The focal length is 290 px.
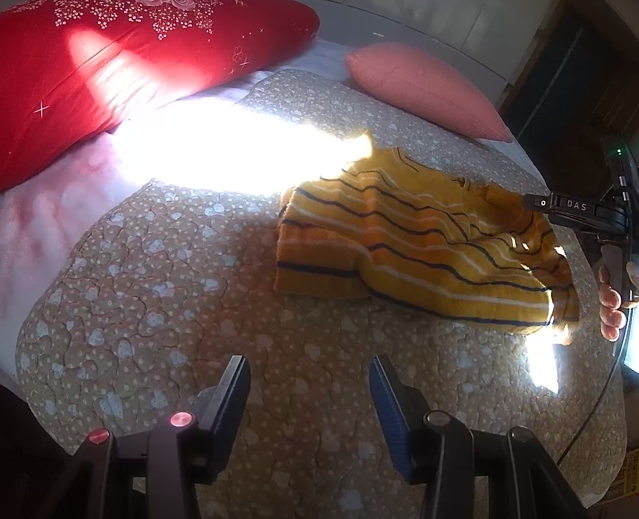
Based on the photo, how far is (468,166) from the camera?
52.1 centimetres

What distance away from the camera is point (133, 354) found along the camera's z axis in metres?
0.162

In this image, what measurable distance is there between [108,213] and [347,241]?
9.09 inches

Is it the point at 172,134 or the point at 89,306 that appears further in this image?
the point at 172,134

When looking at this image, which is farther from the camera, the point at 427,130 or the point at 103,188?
the point at 427,130

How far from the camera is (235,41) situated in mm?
384

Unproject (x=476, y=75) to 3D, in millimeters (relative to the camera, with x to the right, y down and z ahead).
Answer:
(1156, -1390, 1630)

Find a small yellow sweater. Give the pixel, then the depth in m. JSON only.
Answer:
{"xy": [413, 248], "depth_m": 0.247}

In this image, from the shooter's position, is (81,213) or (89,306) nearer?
(89,306)

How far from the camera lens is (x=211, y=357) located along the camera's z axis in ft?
0.591

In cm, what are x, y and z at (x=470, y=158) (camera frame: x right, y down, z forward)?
(33.0, -22.8, 55.5)

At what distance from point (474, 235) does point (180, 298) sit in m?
0.322

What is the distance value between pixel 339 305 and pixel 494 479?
0.635 ft

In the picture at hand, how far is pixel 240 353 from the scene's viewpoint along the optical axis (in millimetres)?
188

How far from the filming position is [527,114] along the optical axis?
7.332ft

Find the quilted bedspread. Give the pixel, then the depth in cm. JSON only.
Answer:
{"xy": [180, 310], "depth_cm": 19.6}

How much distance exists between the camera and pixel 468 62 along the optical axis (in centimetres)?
157.5

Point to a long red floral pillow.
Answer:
(89, 72)

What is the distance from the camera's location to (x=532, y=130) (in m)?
2.327

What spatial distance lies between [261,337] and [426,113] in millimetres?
634
